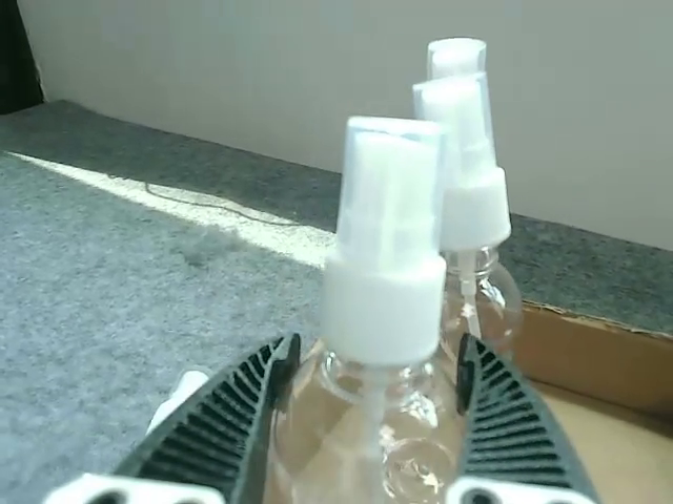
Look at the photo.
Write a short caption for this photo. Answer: Robot gripper at a clear spray bottle
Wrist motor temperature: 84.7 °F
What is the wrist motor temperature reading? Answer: The wrist motor temperature is 84.7 °F.
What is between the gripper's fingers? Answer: A clear spray bottle
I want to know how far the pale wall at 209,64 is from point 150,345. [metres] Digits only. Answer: 0.312
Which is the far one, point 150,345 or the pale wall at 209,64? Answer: pale wall at 209,64
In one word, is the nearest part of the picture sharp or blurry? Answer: Blurry
